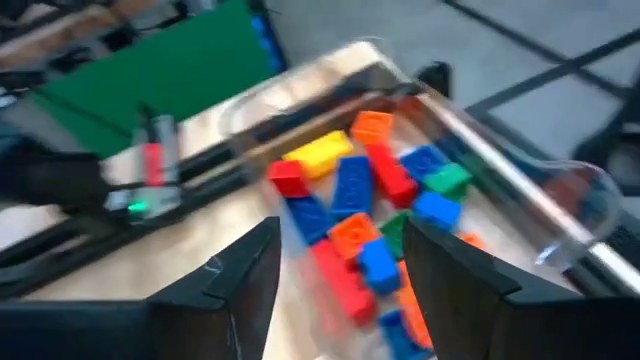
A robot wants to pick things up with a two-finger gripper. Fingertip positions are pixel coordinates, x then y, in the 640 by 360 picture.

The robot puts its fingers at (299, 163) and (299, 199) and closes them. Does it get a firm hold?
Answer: Yes

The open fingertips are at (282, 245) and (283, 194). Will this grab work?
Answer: No

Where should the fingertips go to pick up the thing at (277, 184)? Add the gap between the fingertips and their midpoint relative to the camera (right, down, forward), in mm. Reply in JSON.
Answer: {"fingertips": [[263, 191], [326, 170]], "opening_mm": 68, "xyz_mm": [-23, 4, 324]}

